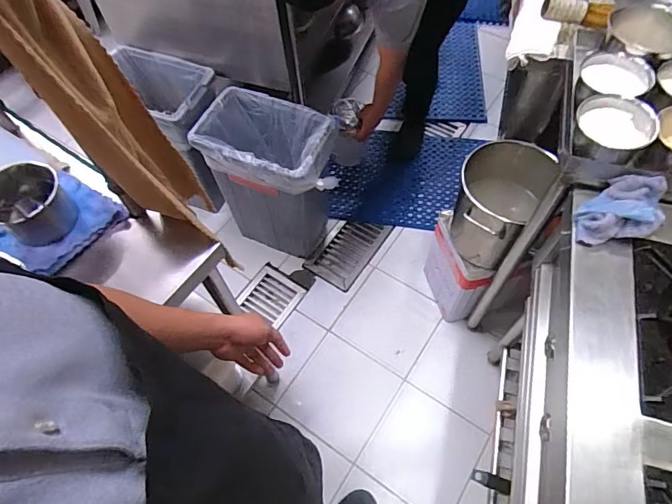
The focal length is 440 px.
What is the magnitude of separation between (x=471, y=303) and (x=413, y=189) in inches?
22.01

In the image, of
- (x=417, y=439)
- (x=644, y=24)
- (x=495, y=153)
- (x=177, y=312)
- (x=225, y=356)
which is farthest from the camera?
(x=417, y=439)

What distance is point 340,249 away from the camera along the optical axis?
172.3cm

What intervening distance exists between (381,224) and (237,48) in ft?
2.693

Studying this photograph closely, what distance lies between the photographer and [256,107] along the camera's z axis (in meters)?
1.385

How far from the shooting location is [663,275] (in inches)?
28.62

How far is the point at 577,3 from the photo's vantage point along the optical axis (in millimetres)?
1057

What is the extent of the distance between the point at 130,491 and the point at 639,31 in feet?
3.797

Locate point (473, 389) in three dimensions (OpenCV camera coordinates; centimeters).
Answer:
(44.6, 44.6, 144.2)

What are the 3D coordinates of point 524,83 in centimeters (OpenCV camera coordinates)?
(47.8, -42.9, 112.9)

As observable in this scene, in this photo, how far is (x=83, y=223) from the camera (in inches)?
29.46

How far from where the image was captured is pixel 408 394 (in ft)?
4.775

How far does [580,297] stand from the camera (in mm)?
724

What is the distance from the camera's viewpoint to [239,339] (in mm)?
663

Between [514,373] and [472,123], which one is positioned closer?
[514,373]

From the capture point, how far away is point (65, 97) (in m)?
0.486

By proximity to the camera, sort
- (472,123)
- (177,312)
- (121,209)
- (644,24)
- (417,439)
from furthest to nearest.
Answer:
1. (472,123)
2. (417,439)
3. (644,24)
4. (121,209)
5. (177,312)

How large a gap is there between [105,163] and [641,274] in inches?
33.39

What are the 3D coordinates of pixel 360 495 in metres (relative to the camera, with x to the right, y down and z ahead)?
(0.071, 0.711, 1.299)

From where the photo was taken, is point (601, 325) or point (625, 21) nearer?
point (601, 325)

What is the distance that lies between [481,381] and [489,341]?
0.143 metres

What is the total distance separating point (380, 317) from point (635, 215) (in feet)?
3.210

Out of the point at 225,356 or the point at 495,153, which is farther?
the point at 495,153
